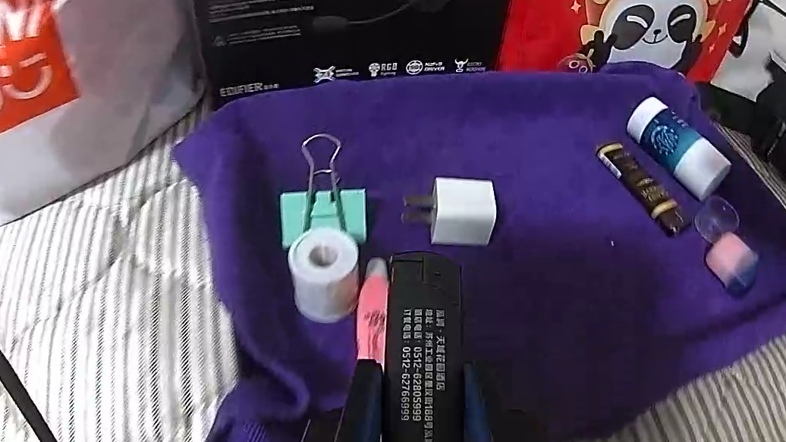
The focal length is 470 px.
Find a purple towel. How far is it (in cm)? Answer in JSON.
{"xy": [595, 311], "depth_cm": 22.0}
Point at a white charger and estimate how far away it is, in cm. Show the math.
Position in the image: (460, 212)
Edges: (449, 244), (451, 177)
Span in pixels = sqrt((451 - 449)^2 + (244 - 177)^2) = 67 px
Physical span: about 3.3 cm
Distance = focal length * physical span / span in pixels = 470 * 3.3 / 67 = 23.1 cm
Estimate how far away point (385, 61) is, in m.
0.299
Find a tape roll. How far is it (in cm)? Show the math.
Position in the image: (325, 253)
Edges: (322, 227), (324, 322)
Span in pixels = sqrt((324 - 322)^2 + (322 - 227)^2) = 95 px
Physical span: about 4.1 cm
Distance = focal length * physical span / span in pixels = 470 * 4.1 / 95 = 20.3 cm
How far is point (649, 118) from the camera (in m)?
0.286
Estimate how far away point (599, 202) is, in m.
0.267
